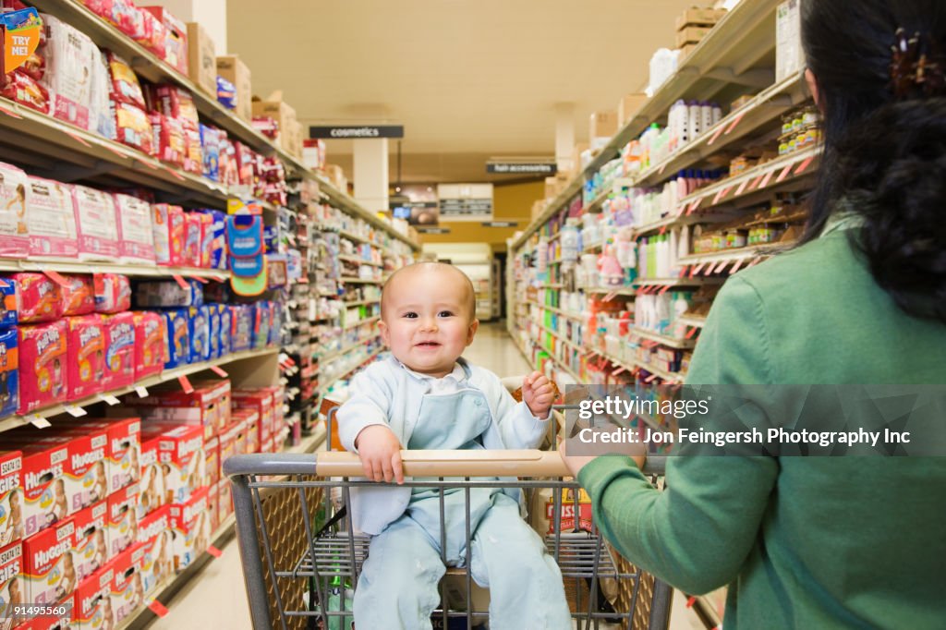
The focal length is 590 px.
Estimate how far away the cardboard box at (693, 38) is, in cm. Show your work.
Opposite edges: (675, 39), (710, 30)
True size ~ 18.3 cm
Apparent size = sqrt((710 - 675)**2 + (39 - 30)**2) = 36 px
Distance = focal length * true size / apparent size = 590 * 18.3 / 36 = 299.9 cm
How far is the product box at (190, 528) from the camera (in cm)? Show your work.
Opposite edges: (206, 487), (175, 570)
True size ~ 41.0 cm
Apparent size = sqrt((206 - 175)**2 + (570 - 487)**2) = 89 px
Distance = focal length * true size / apparent size = 590 * 41.0 / 89 = 271.8 cm
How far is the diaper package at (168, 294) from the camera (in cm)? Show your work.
Opposite edges: (133, 295), (203, 293)
True size ~ 34.8 cm
Apparent size = sqrt((203 - 133)**2 + (295 - 293)**2) = 70 px
Distance = focal length * true size / apparent size = 590 * 34.8 / 70 = 293.3 cm
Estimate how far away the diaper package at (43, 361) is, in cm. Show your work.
Opposite edges: (42, 323), (42, 408)
True size ~ 27.2 cm
Apparent size = 408 - 323 = 85 px
Distance = focal length * true size / apparent size = 590 * 27.2 / 85 = 188.8 cm
